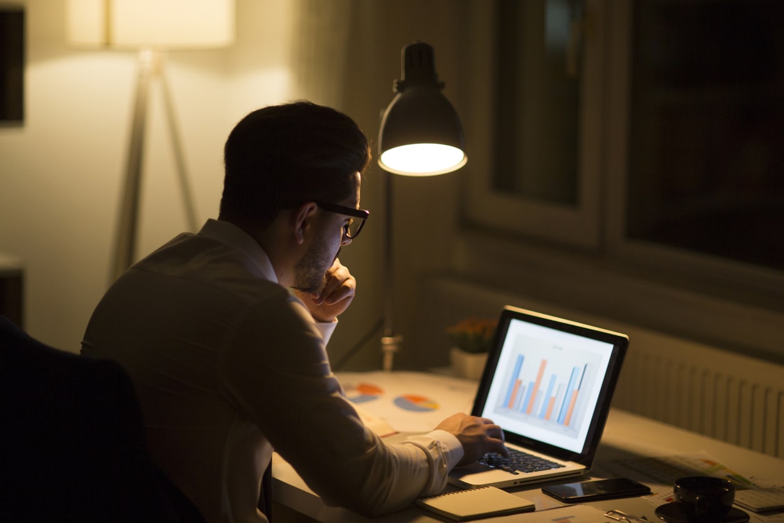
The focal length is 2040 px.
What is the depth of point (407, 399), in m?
3.806
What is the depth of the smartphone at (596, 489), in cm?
328.4
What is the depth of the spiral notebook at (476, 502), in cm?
319.3
